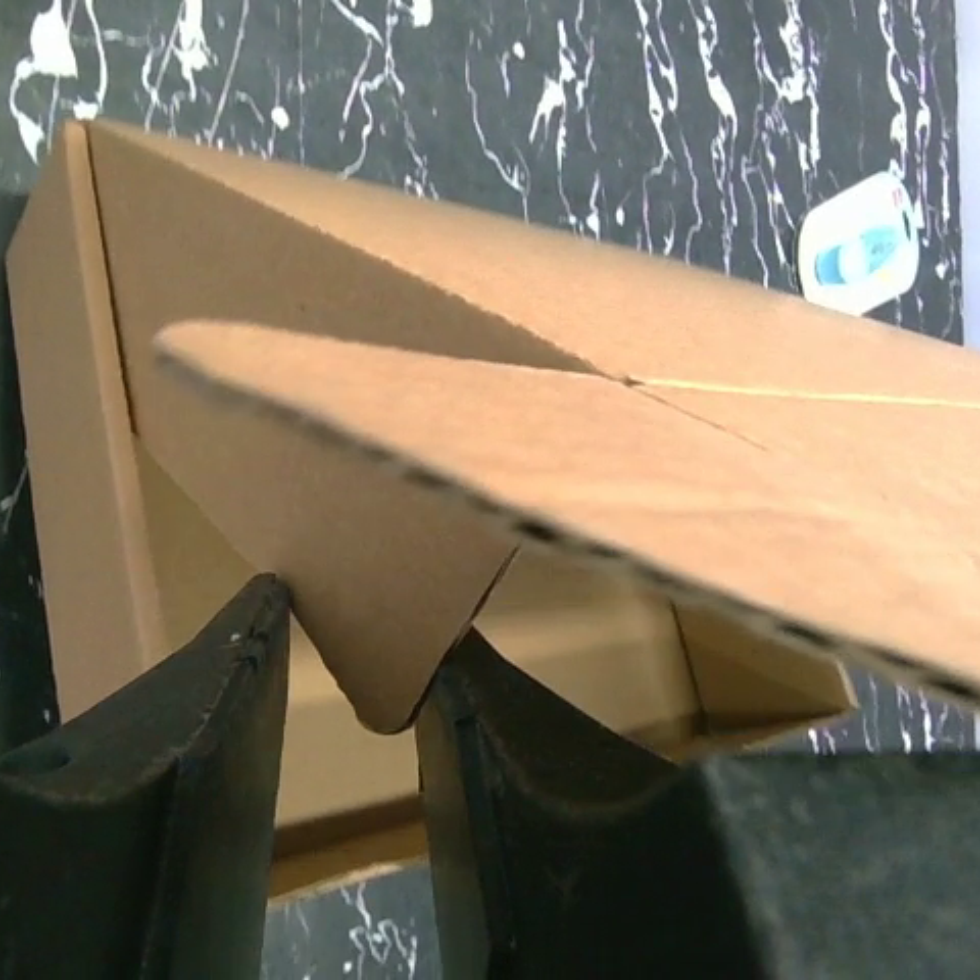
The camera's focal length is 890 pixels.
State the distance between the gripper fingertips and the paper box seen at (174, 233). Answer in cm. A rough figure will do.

8 cm

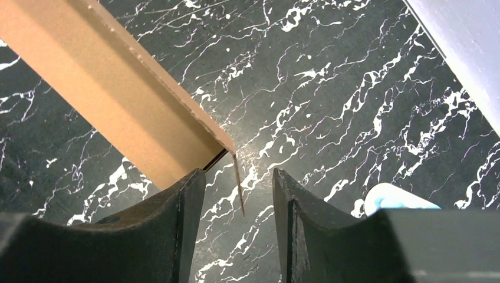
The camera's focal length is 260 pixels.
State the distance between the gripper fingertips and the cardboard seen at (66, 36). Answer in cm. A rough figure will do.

15 cm

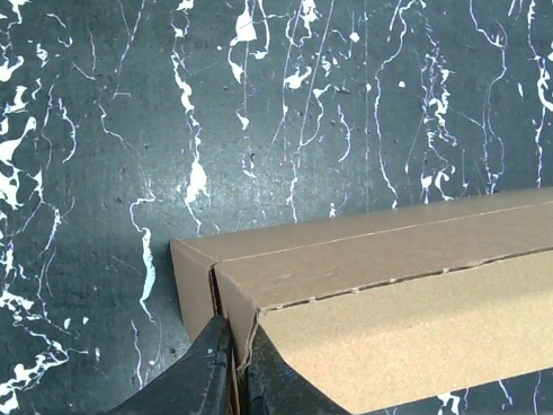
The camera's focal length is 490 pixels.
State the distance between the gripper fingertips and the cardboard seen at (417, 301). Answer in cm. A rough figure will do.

6 cm

